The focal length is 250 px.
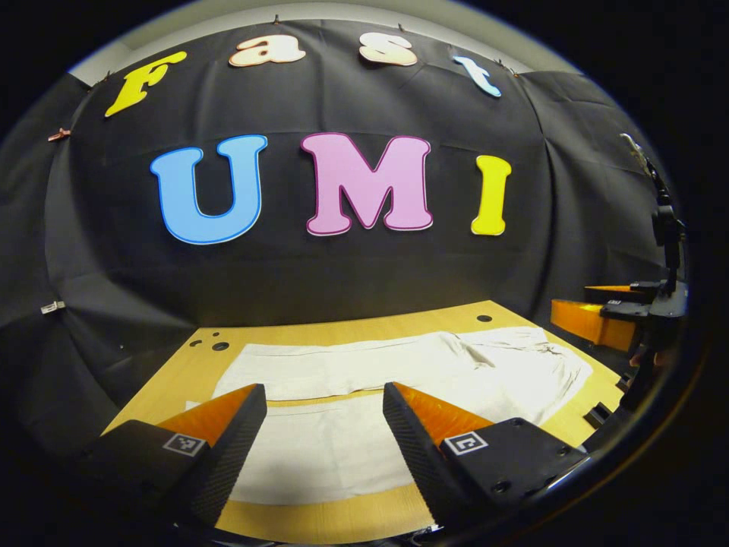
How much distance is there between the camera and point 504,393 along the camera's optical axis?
0.38 m

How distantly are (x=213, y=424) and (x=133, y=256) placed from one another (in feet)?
2.51

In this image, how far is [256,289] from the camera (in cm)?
65.2

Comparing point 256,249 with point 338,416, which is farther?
point 256,249

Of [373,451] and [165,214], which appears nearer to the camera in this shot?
[373,451]

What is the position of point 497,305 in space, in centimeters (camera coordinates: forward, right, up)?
(83.6, 51.8, -13.1)

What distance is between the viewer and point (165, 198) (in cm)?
46.2

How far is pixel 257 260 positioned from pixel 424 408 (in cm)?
61.3

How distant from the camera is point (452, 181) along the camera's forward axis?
64.0 centimetres

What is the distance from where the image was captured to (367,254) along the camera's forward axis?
68.0 centimetres

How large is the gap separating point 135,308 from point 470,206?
115.6cm

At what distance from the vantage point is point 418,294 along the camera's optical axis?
78.0 cm

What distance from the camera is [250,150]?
0.49 meters

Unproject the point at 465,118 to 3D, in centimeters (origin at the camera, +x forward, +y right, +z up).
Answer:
(56.8, 34.5, 54.1)

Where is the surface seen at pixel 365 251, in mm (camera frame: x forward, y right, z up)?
(675, 4, 68)

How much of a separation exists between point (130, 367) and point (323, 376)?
0.72m

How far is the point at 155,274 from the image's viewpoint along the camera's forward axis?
21.17 inches

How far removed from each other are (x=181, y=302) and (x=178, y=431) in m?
0.74

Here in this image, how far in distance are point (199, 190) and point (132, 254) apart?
33.0 cm

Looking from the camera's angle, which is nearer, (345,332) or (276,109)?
(276,109)

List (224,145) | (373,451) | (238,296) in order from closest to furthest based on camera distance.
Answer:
(373,451)
(224,145)
(238,296)

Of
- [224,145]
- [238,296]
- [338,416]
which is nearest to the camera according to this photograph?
[338,416]

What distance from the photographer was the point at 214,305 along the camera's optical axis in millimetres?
641
